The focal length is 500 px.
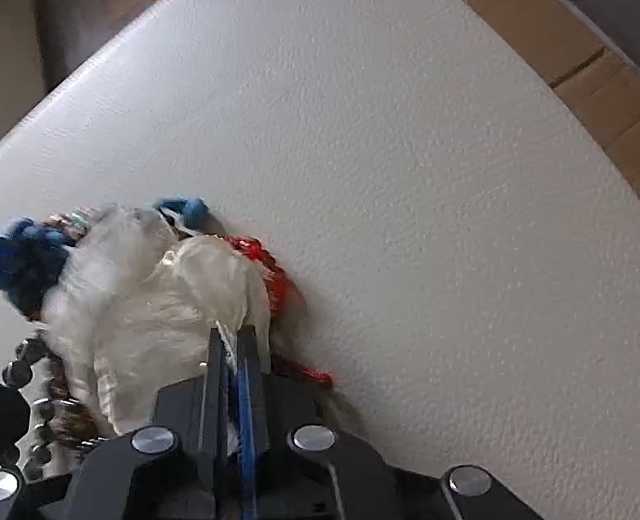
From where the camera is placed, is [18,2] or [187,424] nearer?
[187,424]

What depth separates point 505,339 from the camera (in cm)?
13.0

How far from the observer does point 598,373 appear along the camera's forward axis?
11.8cm

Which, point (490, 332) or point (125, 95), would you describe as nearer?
point (490, 332)

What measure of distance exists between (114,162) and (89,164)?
16 millimetres

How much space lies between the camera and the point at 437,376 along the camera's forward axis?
0.444ft

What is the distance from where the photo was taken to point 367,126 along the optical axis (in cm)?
16.2

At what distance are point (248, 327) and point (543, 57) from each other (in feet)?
2.138

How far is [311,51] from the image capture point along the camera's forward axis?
0.586 feet

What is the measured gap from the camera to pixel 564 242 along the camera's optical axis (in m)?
0.130

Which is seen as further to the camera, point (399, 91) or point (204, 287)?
point (399, 91)

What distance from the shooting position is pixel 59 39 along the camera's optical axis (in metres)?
1.047

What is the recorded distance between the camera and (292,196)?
16.7cm

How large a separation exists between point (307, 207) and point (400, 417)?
7.3cm

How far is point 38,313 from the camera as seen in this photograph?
17.8 cm

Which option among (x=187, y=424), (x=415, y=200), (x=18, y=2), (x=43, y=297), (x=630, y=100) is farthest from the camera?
(x=18, y=2)

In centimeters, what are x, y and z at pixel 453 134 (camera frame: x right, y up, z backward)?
(4.2, 3.8, -15.0)

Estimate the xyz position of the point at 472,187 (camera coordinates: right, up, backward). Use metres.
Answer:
(0.046, 0.020, -0.144)

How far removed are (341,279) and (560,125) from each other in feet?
0.271

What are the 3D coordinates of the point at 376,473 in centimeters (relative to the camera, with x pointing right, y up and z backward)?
(1.0, -3.4, -7.5)

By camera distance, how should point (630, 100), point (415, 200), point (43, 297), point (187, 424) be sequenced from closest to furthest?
point (187, 424)
point (415, 200)
point (43, 297)
point (630, 100)

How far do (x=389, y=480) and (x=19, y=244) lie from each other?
16.8 cm

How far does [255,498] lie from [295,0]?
0.185m
